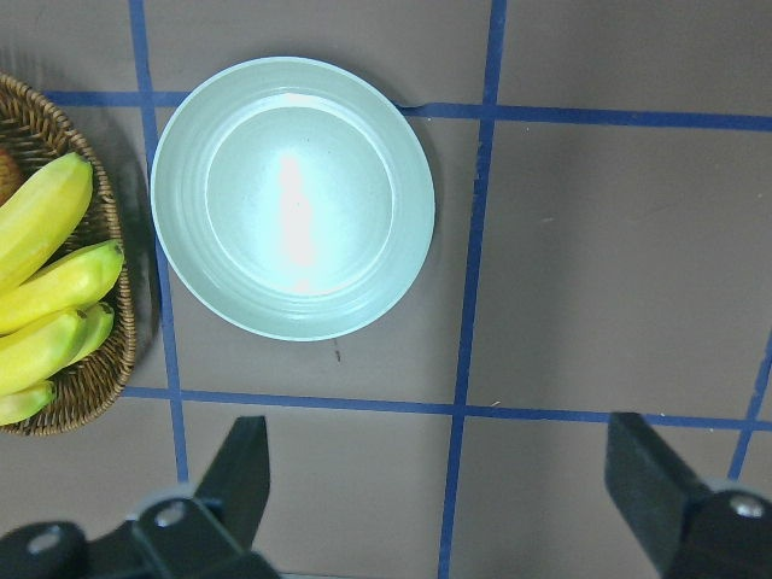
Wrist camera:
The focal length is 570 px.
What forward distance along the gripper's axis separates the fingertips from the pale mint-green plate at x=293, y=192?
~26.0 centimetres
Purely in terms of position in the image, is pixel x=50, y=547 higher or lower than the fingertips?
lower
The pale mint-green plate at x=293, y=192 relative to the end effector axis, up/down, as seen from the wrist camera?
5.5 centimetres up
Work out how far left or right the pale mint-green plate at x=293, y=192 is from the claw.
9.0 centimetres to the left
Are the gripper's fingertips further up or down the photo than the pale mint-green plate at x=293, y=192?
down
